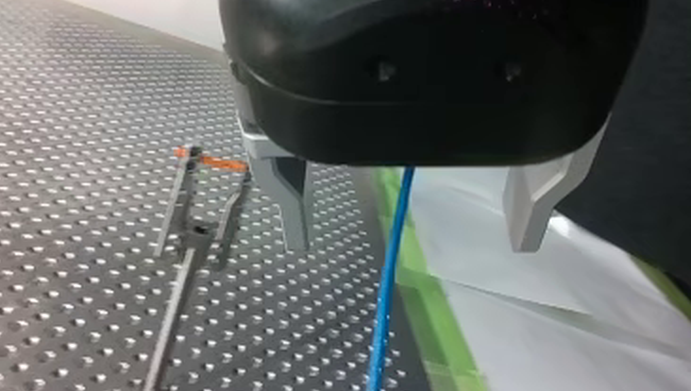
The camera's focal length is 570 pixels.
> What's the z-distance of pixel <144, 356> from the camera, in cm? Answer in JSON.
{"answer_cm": 35.5}
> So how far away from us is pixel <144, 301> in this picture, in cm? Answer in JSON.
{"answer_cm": 39.2}
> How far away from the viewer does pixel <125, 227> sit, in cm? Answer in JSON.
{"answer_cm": 45.3}
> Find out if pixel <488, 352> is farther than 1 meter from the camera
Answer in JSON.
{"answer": false}
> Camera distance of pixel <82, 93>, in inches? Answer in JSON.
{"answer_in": 23.8}
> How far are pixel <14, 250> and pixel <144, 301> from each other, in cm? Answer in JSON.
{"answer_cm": 9.0}
